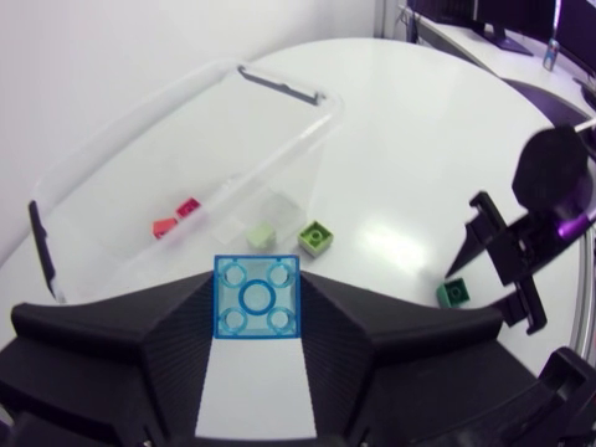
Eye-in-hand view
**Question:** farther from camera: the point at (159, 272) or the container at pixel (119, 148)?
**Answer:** It would be the container at pixel (119, 148).

